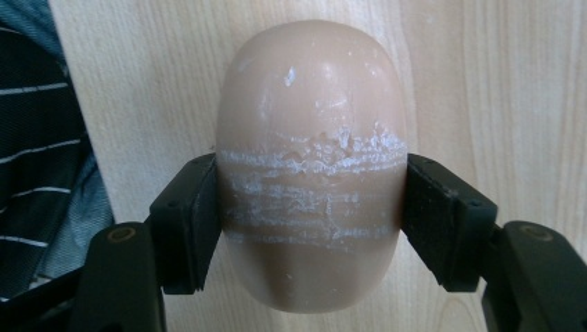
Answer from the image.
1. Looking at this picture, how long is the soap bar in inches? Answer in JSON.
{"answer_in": 3.0}
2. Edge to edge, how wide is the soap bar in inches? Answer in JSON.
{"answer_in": 2.0}
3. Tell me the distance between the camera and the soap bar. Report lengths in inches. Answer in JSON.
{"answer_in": 2.8}
